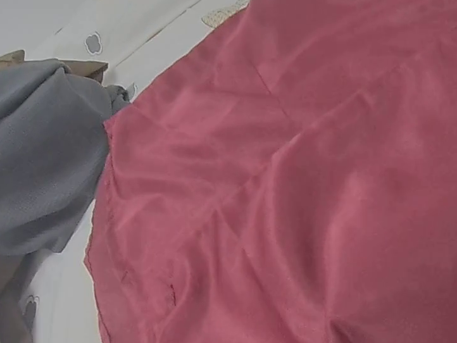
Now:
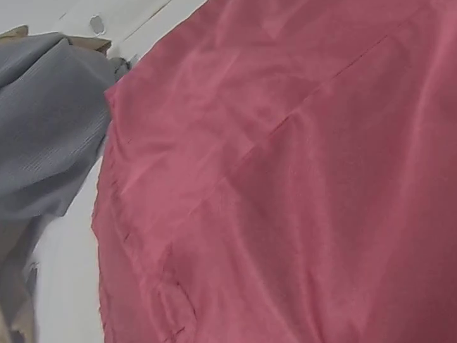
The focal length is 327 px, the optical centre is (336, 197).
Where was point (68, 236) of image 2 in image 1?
[68, 278]
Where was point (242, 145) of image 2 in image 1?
[245, 211]
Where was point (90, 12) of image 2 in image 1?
[87, 30]
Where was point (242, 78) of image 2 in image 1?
[244, 135]
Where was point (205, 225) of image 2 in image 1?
[210, 292]
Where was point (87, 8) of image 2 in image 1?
[83, 25]
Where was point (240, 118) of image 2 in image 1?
[243, 180]
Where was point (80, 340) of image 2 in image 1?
out of view
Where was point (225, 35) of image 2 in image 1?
[225, 80]
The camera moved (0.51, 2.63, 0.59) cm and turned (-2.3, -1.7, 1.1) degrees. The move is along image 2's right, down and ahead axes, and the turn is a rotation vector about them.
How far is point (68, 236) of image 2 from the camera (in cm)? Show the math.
Match in image 1: (68, 278)
Lens distortion: too large to triangulate
Estimated depth ≈ 20.8 cm
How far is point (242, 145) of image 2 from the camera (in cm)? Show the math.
Match in image 1: (245, 211)
Lens distortion: small
Corrected for the turn = (245, 211) rotated by (2.3, 1.7, -1.1) degrees = (256, 199)
Parallax in y = 199 - 145 = 54 px
Pixels from centre = 199 - 197 = 2 px
Depth = (focal length × move down - pixels from centre × move ahead) / parallax = (327 × 2.63 - 2 × 0.59) / 54 = (860.01 - 1.18) / 54 = 858.83 / 54 = 15.9 cm
